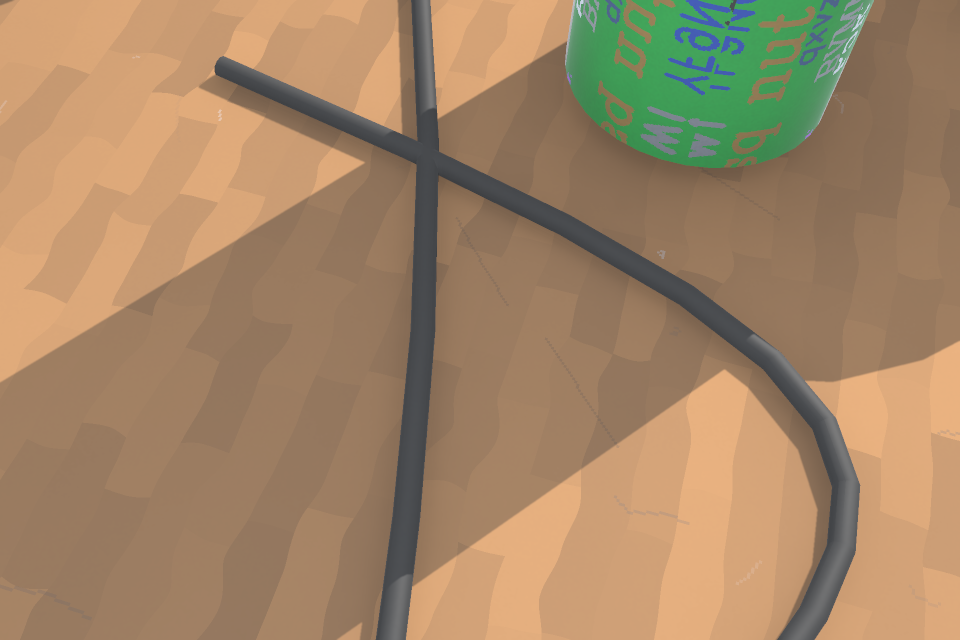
From the viewpoint of this photo, the surface at [841, 92] is 25.8 cm away.
Of the surface at [958, 126] and the surface at [731, 107], the one farther from the camera is the surface at [958, 126].
The z-distance from the camera to the surface at [413, 399] is 19.6 cm.
